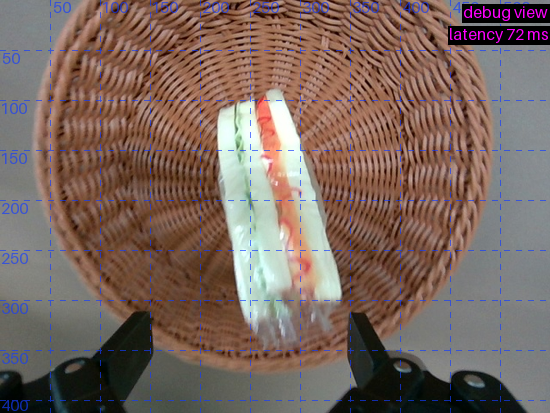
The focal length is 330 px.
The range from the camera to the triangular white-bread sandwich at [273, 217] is 17.3 cm.
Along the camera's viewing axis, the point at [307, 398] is 32.5 cm out.
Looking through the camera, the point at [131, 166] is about 25.9 cm away.
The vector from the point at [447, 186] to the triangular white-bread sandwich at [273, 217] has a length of 13.7 cm.
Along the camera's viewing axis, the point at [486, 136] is 21.2 cm out.
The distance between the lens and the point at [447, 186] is 23.3 cm.
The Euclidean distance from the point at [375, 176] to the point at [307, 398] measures 22.6 cm.
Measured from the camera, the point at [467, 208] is 22.2 cm away.
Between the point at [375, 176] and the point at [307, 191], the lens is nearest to the point at [307, 191].
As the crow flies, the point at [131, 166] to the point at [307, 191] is 15.3 cm.
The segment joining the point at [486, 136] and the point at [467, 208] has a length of 4.8 cm.
